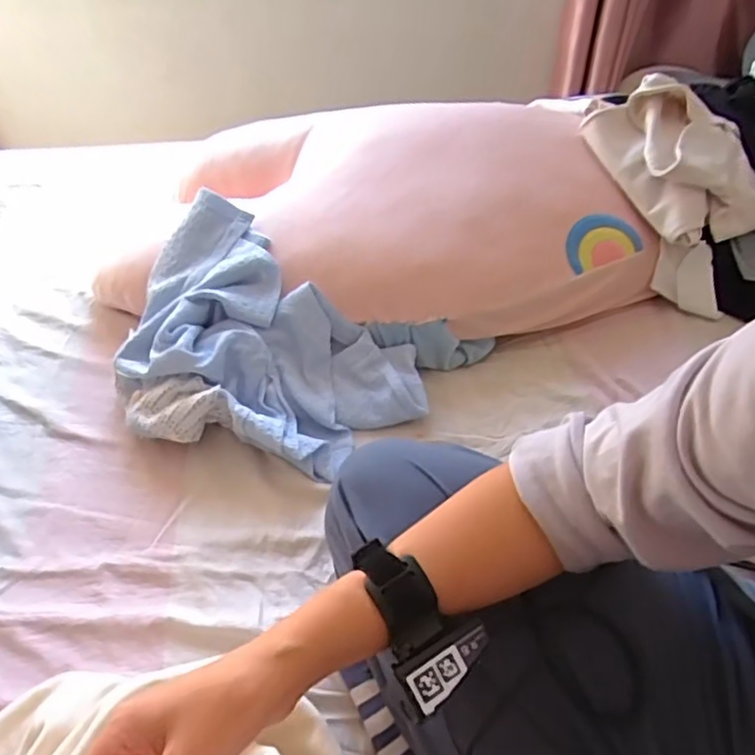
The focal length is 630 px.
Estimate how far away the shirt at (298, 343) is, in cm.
69.2
